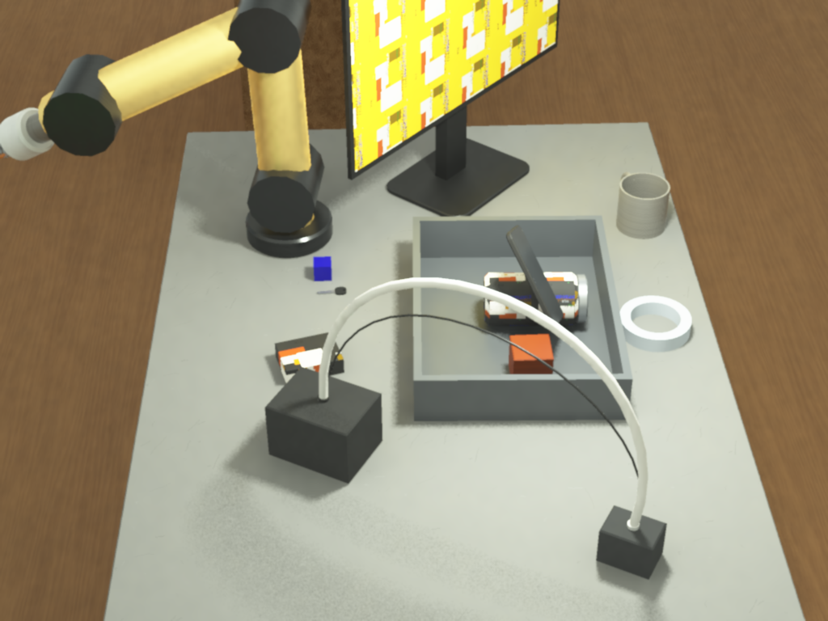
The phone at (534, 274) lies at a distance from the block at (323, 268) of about thirty-seven centimetres.
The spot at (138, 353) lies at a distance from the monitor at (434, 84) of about one hundred sixteen centimetres.
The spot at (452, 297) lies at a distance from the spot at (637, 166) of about fifty-one centimetres.
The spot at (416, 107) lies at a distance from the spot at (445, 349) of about forty-two centimetres.
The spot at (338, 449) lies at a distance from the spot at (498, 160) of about eighty-three centimetres.
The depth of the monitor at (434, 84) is two hundred thirty-six centimetres.
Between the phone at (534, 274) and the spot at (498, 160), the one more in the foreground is the phone at (534, 274).
